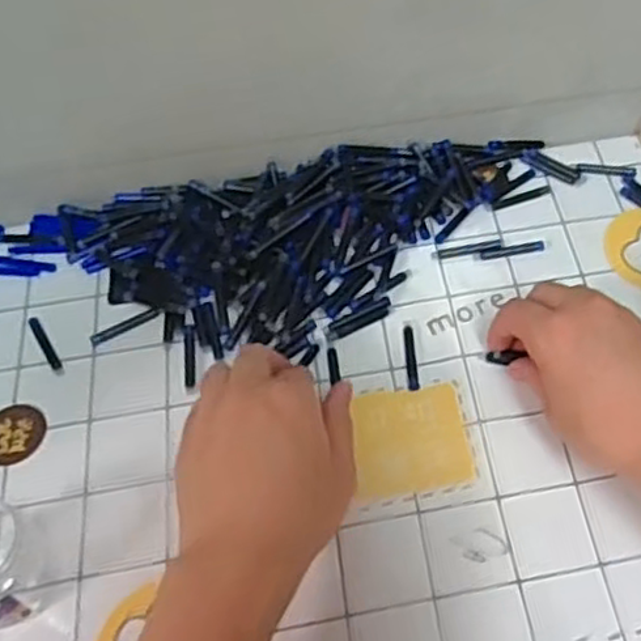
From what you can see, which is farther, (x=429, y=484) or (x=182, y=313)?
(x=182, y=313)

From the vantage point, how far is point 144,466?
0.549 metres

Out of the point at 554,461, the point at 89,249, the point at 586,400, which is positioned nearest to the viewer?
the point at 586,400

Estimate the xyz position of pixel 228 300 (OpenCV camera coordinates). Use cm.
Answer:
(-6.2, -1.5, 60.1)

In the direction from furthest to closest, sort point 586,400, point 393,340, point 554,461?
point 393,340
point 554,461
point 586,400

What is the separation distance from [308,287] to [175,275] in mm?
93

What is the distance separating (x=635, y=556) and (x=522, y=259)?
8.60 inches

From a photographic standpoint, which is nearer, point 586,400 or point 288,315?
point 586,400

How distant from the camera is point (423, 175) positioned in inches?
24.88

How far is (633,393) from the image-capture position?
0.432 metres

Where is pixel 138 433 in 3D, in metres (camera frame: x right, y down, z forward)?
(-0.111, 0.069, 0.561)

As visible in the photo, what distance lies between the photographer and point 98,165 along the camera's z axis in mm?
660

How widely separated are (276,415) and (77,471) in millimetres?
165

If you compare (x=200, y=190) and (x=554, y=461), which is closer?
(x=554, y=461)

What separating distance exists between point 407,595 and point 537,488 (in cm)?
9.9

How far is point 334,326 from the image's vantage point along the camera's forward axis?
58.4 centimetres

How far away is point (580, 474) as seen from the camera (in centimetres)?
51.0

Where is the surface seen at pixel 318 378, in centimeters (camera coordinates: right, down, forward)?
(0.0, 3.7, 56.4)

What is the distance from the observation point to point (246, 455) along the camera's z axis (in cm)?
43.5

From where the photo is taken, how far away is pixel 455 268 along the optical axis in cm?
60.4

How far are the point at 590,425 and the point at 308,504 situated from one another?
154 mm

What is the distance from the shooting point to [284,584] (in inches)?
15.99

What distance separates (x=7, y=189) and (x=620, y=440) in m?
0.478
